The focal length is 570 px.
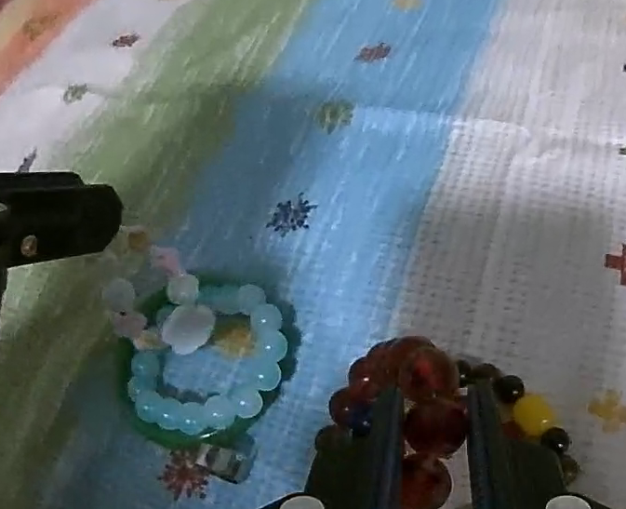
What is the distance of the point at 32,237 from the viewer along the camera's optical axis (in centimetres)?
12.1

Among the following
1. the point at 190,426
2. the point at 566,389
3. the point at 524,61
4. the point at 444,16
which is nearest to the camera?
the point at 566,389

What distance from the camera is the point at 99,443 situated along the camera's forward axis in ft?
0.693

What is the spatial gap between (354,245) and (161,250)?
0.092 metres

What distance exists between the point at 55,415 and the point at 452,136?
214 mm

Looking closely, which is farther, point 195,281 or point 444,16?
point 444,16

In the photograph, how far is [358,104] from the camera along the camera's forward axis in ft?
0.910

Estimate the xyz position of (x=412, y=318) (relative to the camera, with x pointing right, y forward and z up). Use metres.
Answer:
(0.036, 0.207, -0.023)

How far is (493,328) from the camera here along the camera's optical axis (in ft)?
0.642

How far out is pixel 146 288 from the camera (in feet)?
0.816

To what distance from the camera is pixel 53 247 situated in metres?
0.132

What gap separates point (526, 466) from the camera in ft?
0.286

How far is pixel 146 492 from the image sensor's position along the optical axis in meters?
0.197

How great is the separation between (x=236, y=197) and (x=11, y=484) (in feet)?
0.542

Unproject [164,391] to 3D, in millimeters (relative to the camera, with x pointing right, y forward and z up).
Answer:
(-61, 218, -53)

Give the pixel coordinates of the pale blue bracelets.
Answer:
(209, 352)

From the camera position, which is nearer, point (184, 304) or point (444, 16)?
point (184, 304)

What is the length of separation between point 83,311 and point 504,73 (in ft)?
0.761
